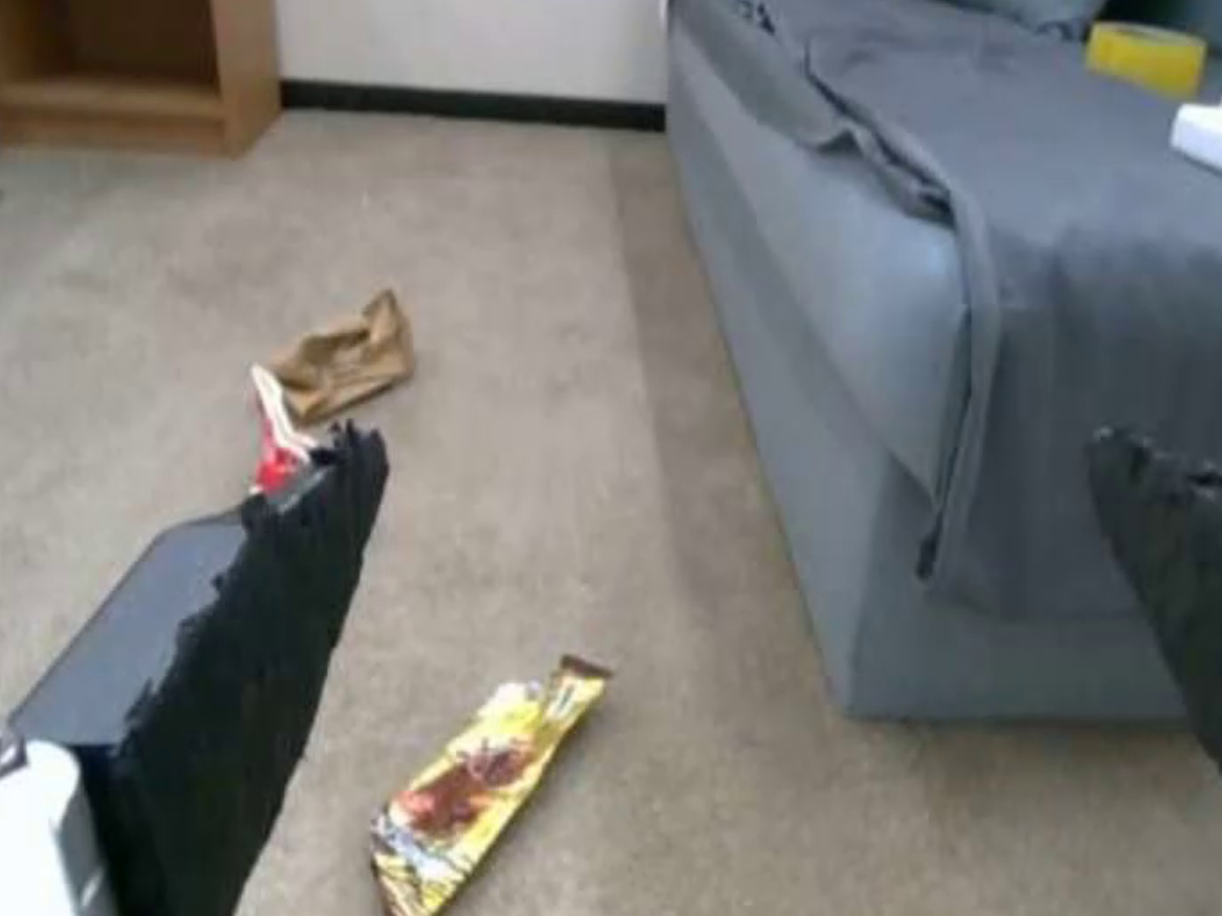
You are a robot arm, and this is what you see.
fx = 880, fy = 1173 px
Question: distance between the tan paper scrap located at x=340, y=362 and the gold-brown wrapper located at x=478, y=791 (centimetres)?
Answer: roughly 50.2 cm

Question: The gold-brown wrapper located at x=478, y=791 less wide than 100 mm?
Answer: yes

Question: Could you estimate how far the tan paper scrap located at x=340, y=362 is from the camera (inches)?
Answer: roughly 37.6 in

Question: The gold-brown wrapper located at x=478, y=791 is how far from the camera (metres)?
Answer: roughly 0.588 m

